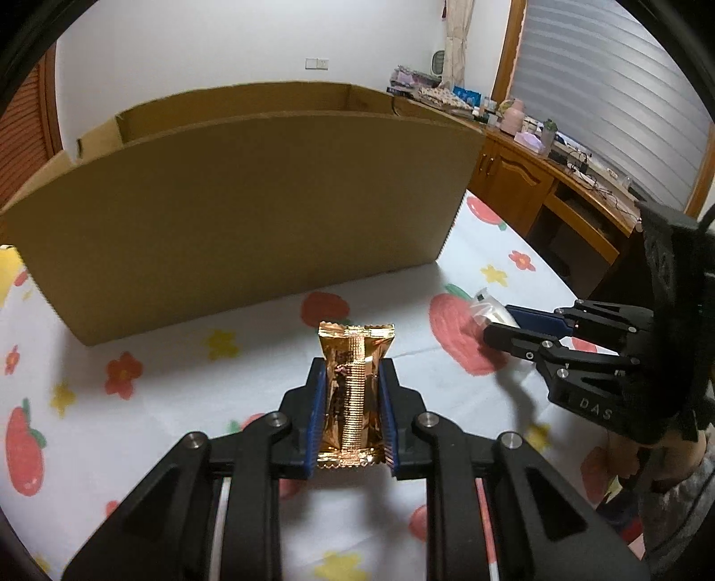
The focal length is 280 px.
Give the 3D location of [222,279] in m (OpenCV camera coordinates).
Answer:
(-0.079, -0.010, 0.150)

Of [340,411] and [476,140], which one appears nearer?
[340,411]

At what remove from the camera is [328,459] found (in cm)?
9.8

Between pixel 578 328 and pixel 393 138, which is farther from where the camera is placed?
pixel 578 328

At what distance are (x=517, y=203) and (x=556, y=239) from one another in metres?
0.380

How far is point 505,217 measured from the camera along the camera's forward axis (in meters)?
1.235

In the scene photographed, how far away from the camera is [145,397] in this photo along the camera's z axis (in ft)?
0.392

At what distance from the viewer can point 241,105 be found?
0.800ft

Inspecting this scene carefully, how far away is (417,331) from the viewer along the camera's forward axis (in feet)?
0.604

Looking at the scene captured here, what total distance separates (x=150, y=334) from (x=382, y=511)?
0.178 metres

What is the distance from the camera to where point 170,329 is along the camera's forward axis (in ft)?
0.505

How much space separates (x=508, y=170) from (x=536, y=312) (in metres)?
1.304

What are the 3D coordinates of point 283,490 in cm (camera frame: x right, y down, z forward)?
(-3.5, 9.4, 10.6)

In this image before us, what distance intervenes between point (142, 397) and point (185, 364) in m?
0.038

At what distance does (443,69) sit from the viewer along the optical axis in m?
1.396

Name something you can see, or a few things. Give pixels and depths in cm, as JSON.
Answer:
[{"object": "shiny gold foil snack packet", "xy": [353, 393], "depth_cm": 11.2}, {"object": "open brown cardboard box", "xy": [250, 209], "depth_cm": 12.5}]

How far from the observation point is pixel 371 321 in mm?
185

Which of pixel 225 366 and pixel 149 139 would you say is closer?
pixel 149 139
